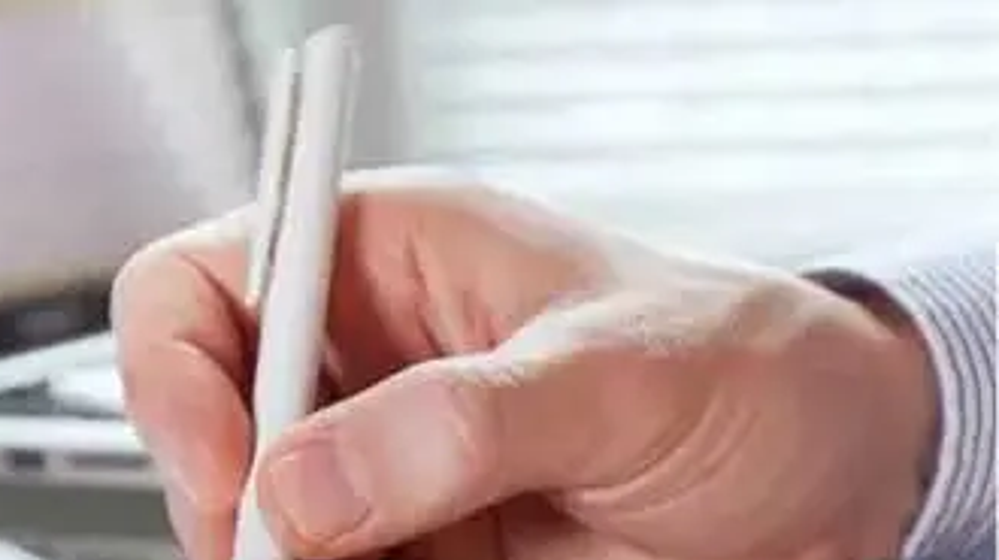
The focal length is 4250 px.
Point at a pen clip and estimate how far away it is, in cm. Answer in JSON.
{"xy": [273, 177], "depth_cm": 75.8}
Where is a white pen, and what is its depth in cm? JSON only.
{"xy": [286, 343], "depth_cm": 74.5}
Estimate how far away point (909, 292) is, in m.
0.877
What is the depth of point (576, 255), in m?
0.824
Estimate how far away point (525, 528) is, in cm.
83.8
